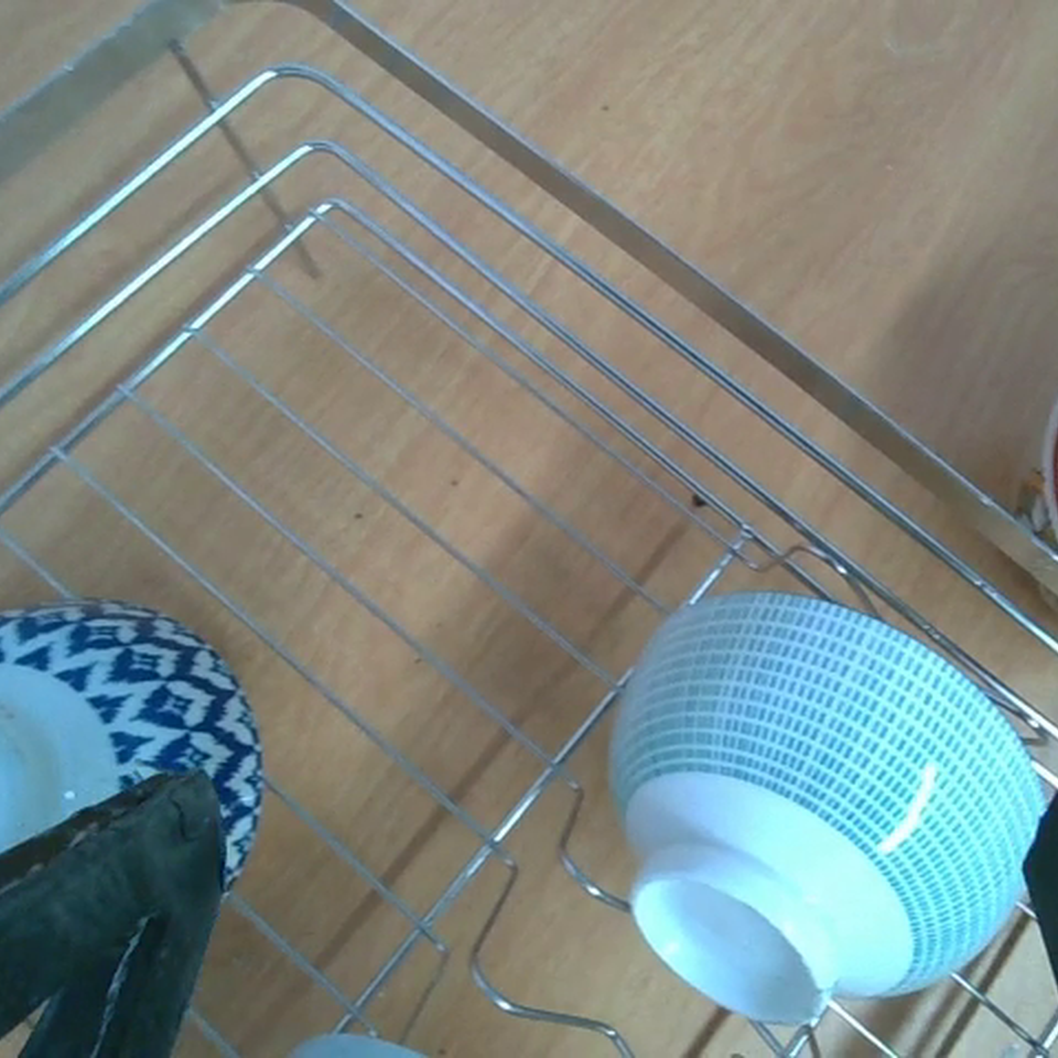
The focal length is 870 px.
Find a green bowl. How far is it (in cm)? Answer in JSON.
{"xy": [825, 794], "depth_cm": 17.9}
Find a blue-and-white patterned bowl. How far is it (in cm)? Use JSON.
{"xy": [98, 706], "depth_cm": 22.4}
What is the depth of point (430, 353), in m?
0.33
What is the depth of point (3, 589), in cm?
29.4
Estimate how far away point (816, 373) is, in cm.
21.6
